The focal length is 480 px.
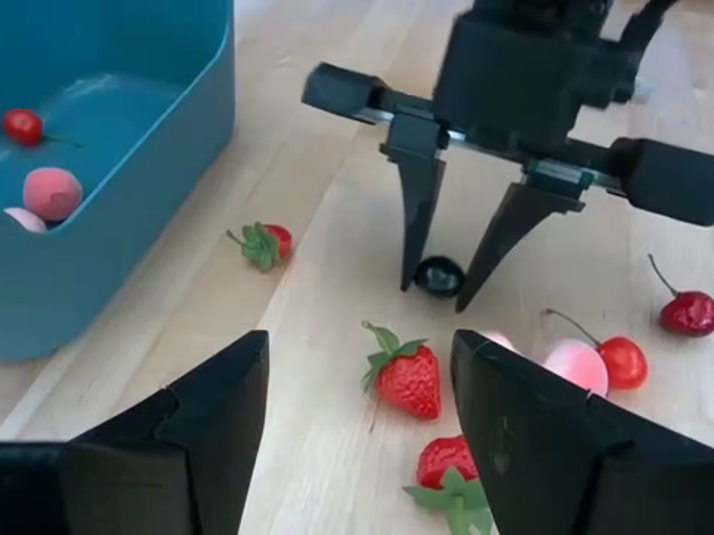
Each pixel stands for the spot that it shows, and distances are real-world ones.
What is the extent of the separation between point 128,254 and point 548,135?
21.7 cm

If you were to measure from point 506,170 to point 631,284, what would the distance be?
0.109 m

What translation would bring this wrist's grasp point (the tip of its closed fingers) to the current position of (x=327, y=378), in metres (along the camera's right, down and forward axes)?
(-0.016, 0.036, 0.132)

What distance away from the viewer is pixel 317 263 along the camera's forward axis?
28.5cm

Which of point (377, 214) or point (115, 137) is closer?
point (377, 214)

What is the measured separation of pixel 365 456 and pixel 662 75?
15.77 inches

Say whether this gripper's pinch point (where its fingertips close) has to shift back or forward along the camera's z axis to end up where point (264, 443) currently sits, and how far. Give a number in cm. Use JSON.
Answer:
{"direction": "forward", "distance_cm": 11.1}

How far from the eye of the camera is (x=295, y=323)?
260 millimetres

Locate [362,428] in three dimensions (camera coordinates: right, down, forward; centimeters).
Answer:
(0.2, 7.6, 22.8)

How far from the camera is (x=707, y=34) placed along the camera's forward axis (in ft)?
1.498

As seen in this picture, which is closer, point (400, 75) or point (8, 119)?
point (8, 119)

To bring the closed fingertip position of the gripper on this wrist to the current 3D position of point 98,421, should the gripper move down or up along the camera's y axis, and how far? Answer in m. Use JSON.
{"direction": "down", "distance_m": 0.054}

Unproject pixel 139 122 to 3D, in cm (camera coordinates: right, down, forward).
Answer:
(-16.8, -11.2, 35.9)

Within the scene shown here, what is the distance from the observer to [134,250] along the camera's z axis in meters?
0.265

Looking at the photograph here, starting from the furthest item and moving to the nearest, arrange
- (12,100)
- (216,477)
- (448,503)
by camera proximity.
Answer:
(12,100) > (448,503) > (216,477)

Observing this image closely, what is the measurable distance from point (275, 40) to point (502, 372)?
43.2cm

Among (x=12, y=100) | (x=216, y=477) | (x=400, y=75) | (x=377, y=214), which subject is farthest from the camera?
(x=400, y=75)

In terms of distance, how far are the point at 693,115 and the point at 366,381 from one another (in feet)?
1.102

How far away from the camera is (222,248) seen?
11.39 inches

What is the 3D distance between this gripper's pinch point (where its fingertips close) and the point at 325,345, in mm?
146

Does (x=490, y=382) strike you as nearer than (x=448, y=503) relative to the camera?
Yes

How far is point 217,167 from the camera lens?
0.333m

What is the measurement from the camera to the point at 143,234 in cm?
26.7

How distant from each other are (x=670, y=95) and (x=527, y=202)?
0.880ft

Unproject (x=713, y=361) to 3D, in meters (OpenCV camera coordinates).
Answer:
(0.180, 0.048, 0.258)

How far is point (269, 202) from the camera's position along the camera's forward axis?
1.032 feet

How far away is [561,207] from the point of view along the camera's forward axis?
0.711 ft
